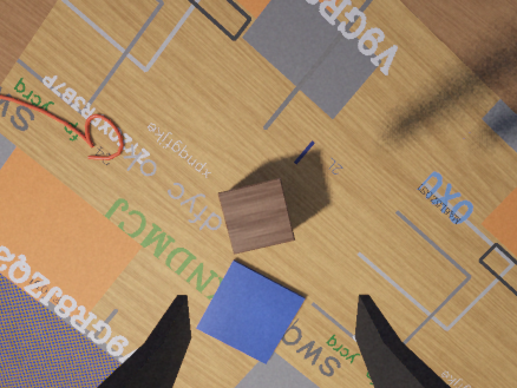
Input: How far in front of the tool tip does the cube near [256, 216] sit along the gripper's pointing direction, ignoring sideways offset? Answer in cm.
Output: Around 12.5 cm forward.
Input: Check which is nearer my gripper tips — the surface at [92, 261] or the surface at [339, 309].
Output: Should be the surface at [339, 309].
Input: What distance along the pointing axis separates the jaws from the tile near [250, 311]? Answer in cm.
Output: 15.3 cm ahead.
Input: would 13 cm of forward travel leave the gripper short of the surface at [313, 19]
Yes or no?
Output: yes
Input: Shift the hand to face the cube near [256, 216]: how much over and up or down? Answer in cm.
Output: Move 1.3 cm left and 0.7 cm up to align with the cube near [256, 216].
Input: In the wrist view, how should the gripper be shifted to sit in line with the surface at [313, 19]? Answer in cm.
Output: 3.5 cm right and 16.2 cm up, roughly.
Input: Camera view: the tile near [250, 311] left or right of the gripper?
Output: Left, I think.
